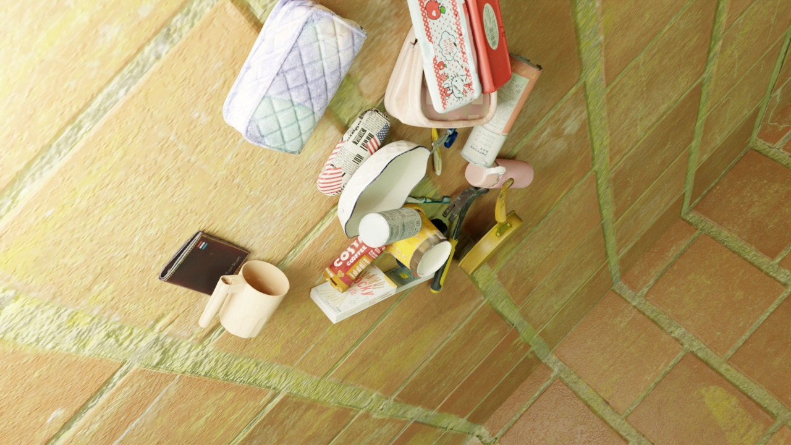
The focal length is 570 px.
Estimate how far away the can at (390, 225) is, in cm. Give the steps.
Edges: (358, 233), (422, 220)
Actual size ≈ 11.5 cm
Size in pixels = √((422 − 358)² + (233 − 220)²) = 65 px
Depth = focal length × actual size / size in pixels = 570 × 11.5 / 65 = 100.8 cm
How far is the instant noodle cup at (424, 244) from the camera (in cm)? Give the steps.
Edges: (402, 207), (451, 248)
Actual size ≈ 13.0 cm
Size in pixels = √((451 − 402)² + (248 − 207)²) = 64 px
Depth = focal length × actual size / size in pixels = 570 × 13.0 / 64 = 115.8 cm
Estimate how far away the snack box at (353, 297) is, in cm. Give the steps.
Edges: (319, 308), (386, 277)
Actual size ≈ 14.9 cm
Size in pixels = √((386 − 319)² + (308 − 277)²) = 74 px
Depth = focal length × actual size / size in pixels = 570 × 14.9 / 74 = 114.8 cm
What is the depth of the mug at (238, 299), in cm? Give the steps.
Edges: (266, 261), (229, 333)
Actual size ≈ 13.1 cm
Size in pixels = √((266 − 229)² + (333 − 261)²) = 81 px
Depth = focal length × actual size / size in pixels = 570 × 13.1 / 81 = 92.2 cm
